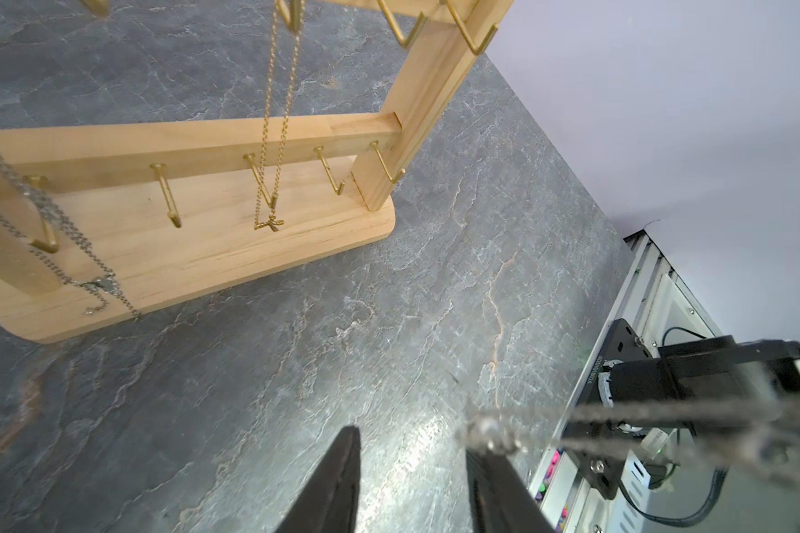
Relative to the gripper's fingertips, the hook @ [406, 42] is positioned 0.1 centimeters to the left, 11.4 centimeters up and 12.5 centimeters forward.
